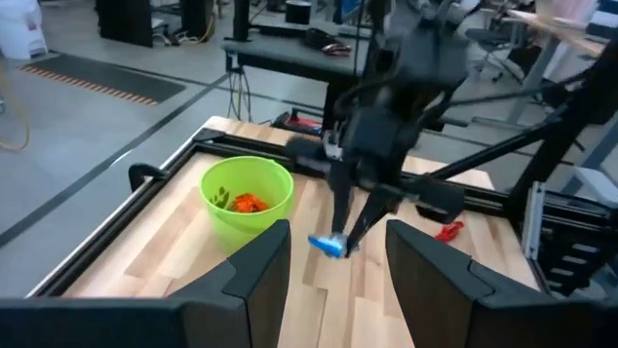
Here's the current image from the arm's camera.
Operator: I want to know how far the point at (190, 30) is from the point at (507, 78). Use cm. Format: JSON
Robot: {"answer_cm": 453}
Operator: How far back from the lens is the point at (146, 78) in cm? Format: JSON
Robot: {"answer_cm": 313}
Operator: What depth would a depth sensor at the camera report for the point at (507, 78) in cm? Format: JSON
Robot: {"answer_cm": 455}
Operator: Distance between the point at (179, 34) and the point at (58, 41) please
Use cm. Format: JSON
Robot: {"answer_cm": 133}
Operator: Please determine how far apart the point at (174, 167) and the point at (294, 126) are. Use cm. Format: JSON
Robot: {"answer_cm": 117}
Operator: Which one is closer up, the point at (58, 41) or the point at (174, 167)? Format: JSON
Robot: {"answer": "point at (174, 167)"}
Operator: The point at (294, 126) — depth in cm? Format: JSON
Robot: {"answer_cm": 180}
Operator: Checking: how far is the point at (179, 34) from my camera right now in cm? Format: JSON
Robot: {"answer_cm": 416}
